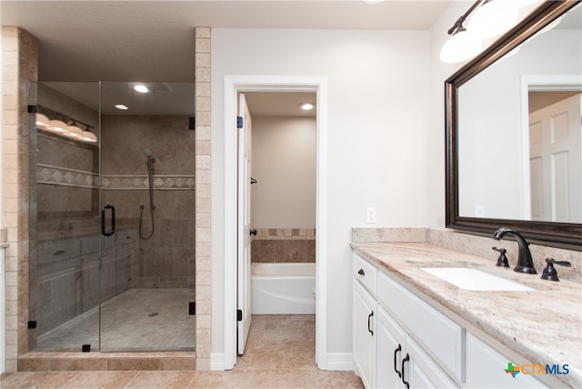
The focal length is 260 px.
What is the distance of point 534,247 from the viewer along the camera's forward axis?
1117 millimetres

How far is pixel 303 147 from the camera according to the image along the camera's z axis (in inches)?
141

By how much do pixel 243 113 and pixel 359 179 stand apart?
1.03m

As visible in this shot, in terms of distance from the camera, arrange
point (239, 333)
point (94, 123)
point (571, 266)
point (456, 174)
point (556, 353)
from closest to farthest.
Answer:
point (556, 353) → point (571, 266) → point (456, 174) → point (239, 333) → point (94, 123)

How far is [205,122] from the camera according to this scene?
189 cm

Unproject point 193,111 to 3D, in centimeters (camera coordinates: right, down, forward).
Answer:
(-81, -68, 215)

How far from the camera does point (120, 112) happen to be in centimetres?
263

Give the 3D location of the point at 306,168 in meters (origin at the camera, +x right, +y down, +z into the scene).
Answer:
(0.21, -0.35, 3.58)

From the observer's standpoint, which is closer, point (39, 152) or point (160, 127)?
point (39, 152)

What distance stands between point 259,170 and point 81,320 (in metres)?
2.44

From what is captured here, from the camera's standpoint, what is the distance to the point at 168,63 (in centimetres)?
239

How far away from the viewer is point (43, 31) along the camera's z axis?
192cm

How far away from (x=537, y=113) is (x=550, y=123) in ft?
0.25

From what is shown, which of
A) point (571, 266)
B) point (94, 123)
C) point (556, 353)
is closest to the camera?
point (556, 353)

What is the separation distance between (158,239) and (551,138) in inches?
133

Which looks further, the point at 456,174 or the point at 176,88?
the point at 176,88

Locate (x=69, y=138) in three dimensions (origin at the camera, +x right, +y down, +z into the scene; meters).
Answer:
(-2.11, -0.54, 2.49)

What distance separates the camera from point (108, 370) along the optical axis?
187cm

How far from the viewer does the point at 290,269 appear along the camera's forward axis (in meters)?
3.35

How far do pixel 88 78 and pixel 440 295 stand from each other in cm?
351

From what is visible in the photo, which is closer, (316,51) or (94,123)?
(316,51)

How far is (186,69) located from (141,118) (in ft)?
2.65

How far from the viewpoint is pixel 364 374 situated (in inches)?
61.0
